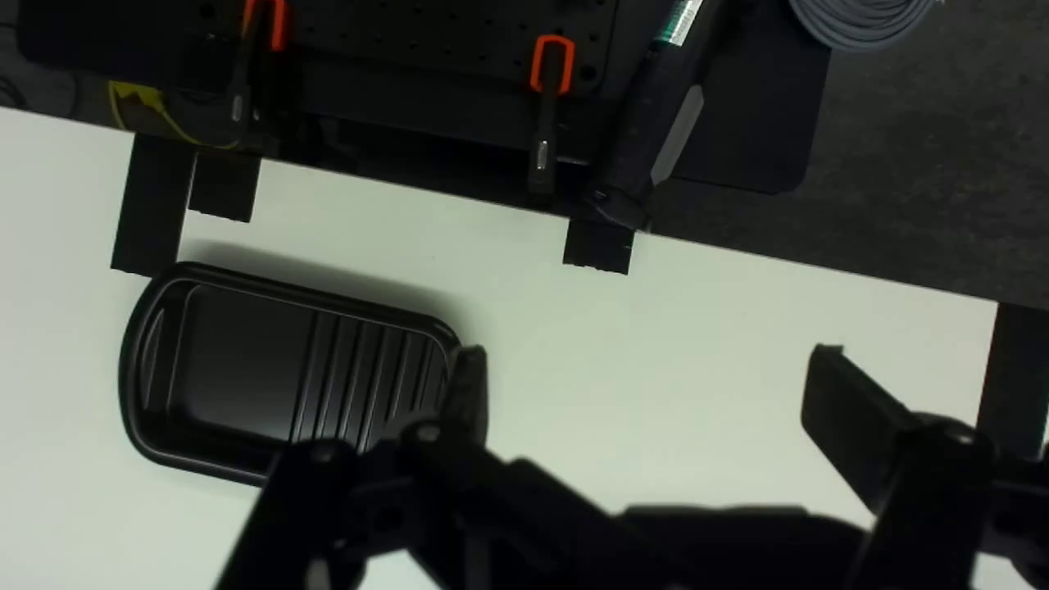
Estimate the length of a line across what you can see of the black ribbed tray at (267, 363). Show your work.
Real size ≈ 21.1 cm
Edge pixels: (121, 350), (405, 415)
Apparent size = √((405 - 121)² + (415 - 350)²) = 291 px
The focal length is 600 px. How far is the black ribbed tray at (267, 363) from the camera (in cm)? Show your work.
Depth = focal length × real size / apparent size = 600 × 21.1 / 291 = 43.5 cm
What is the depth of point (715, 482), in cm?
46.4
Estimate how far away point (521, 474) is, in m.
0.096
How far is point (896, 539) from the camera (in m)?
0.080
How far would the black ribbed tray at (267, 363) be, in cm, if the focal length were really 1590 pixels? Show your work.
Depth = focal length × real size / apparent size = 1590 × 21.1 / 291 = 115.3 cm
